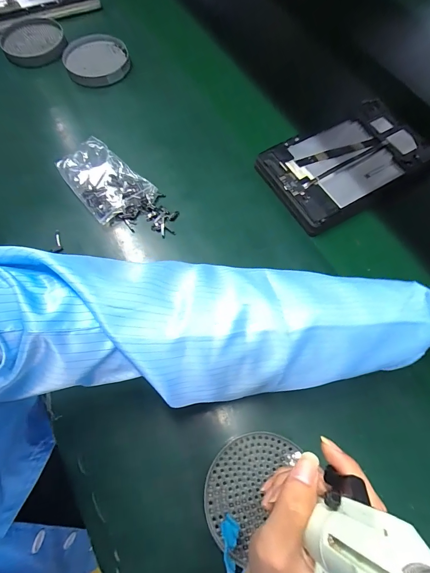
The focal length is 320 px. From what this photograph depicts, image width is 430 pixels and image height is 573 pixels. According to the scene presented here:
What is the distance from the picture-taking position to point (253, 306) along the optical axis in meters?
0.23

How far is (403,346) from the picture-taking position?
0.26 m

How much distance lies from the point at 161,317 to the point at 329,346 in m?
0.13

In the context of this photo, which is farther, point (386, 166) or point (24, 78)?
point (24, 78)

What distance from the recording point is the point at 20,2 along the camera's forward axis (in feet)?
2.09

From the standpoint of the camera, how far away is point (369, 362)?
25.5 cm

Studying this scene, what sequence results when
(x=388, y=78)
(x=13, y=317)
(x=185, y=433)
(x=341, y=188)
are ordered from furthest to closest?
1. (x=388, y=78)
2. (x=341, y=188)
3. (x=185, y=433)
4. (x=13, y=317)

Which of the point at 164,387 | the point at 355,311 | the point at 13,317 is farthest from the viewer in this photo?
the point at 355,311

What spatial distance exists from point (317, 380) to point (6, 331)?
0.739 feet

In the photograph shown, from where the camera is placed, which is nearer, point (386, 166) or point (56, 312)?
point (56, 312)

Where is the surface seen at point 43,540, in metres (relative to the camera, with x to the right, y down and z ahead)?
(-0.185, 0.275, 0.343)

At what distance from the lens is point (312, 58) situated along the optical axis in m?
1.13

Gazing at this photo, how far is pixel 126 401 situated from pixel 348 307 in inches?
10.30

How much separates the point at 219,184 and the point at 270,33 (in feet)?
3.15

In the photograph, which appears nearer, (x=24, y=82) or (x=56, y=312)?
(x=56, y=312)

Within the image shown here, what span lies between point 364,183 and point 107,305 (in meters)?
0.42

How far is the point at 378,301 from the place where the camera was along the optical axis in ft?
0.82

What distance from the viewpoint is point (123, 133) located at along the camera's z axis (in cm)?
53.3

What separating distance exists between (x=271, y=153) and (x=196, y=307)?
35.8cm

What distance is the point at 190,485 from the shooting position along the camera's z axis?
32.4 centimetres

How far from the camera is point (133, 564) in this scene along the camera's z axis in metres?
0.30

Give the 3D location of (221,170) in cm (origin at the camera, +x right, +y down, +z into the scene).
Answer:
(0.9, -17.4, 47.4)

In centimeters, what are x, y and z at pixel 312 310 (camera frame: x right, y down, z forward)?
(7.2, 1.8, 23.4)
